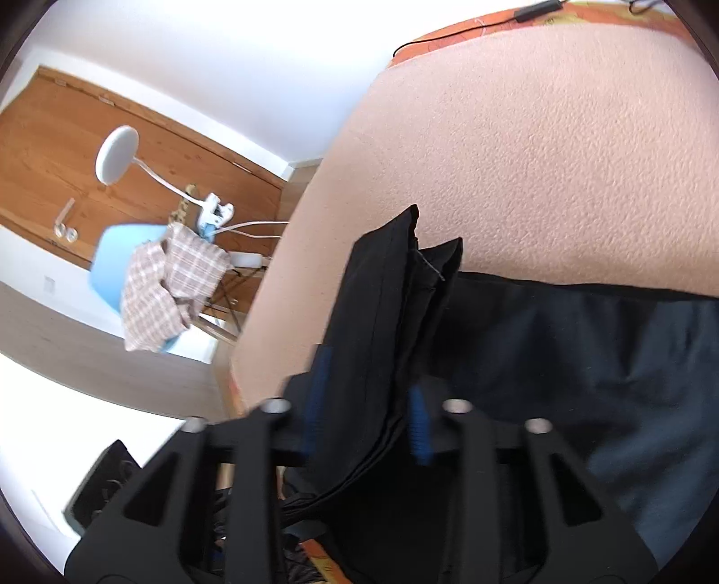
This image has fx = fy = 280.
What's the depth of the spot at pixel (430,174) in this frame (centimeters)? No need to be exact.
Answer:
Maybe 19 cm.
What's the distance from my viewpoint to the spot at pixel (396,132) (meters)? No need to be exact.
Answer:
About 0.24 m.
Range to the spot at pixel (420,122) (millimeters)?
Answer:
About 219 mm.
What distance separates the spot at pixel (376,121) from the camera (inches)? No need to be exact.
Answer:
I'd say 11 in.
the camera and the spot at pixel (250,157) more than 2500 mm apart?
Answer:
Nope
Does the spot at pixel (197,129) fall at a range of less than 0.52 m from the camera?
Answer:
Nope
